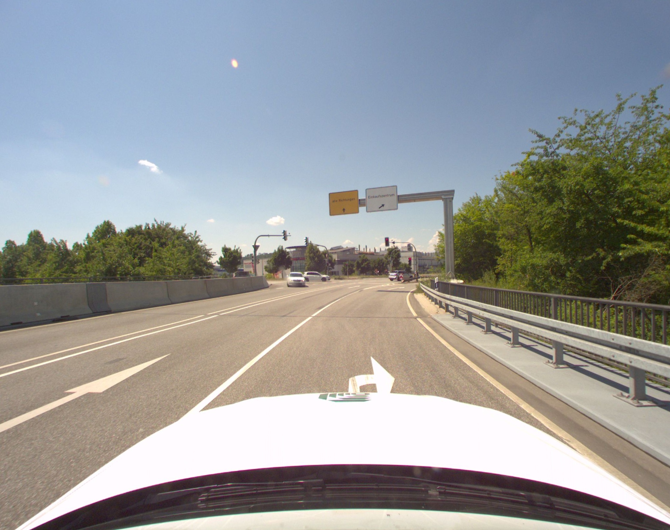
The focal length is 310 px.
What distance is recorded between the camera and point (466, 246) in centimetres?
2744

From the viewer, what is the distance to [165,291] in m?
15.8

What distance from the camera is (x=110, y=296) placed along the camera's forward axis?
41.5 ft

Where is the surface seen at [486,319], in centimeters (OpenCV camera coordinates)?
(362, 128, 736)

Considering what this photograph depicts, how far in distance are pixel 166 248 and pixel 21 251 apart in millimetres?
28032

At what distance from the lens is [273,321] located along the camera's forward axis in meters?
10.2

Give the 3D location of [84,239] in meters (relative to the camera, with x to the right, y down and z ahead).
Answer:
(-30.94, -3.05, 39.41)

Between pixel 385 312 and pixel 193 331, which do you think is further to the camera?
pixel 385 312

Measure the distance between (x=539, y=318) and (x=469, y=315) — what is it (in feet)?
18.0

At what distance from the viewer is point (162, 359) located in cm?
569

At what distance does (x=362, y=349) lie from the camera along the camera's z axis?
21.2 feet

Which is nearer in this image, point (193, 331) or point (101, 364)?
point (101, 364)

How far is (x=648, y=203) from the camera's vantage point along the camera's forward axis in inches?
500

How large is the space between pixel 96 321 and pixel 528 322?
12187 mm

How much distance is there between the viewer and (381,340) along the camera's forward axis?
23.6ft

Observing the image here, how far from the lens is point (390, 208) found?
2624 cm

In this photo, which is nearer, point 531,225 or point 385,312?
point 385,312

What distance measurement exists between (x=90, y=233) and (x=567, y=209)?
4794 centimetres

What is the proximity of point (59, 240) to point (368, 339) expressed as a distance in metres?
42.5

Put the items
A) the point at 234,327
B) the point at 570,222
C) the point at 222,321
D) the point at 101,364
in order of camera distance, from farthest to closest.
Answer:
the point at 570,222, the point at 222,321, the point at 234,327, the point at 101,364

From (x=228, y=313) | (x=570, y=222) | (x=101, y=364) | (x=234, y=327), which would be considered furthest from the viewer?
(x=570, y=222)

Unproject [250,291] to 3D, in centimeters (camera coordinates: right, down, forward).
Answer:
(-682, 213, 2543)

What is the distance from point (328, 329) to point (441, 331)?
3036mm
